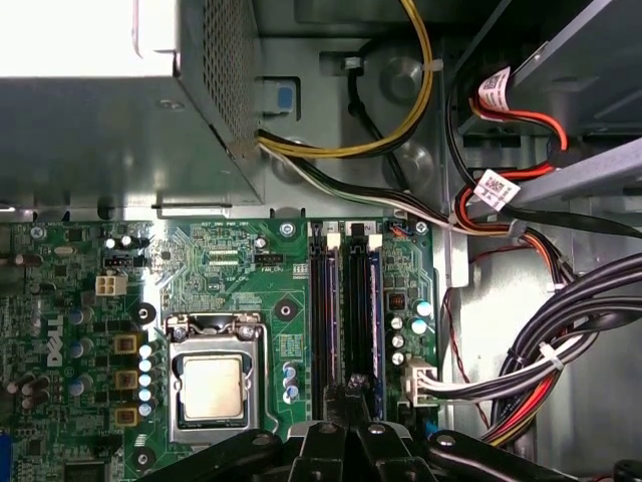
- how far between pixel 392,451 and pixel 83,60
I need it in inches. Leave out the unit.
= 4.3
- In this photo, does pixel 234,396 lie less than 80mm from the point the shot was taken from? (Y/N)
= N
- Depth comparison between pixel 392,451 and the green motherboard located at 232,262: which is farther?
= green motherboard located at 232,262
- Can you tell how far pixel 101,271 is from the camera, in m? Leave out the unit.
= 0.211
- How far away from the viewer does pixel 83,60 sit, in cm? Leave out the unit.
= 7.4
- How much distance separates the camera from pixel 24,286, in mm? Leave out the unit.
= 209
